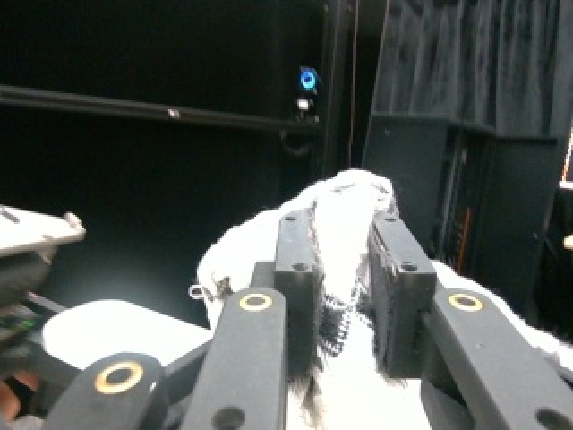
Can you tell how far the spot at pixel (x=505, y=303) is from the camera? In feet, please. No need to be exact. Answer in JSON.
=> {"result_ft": 6}
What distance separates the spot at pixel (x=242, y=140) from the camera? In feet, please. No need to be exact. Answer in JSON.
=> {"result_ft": 5}
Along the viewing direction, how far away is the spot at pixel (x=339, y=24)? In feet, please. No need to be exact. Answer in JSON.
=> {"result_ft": 5}
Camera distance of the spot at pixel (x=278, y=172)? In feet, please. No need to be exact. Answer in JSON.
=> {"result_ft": 6}
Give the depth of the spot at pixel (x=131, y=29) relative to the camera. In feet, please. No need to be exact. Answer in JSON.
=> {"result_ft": 4}
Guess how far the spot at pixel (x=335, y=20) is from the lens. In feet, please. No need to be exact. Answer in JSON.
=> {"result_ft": 5}
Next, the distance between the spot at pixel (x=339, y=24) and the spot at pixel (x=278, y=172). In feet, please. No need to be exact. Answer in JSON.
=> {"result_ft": 2}
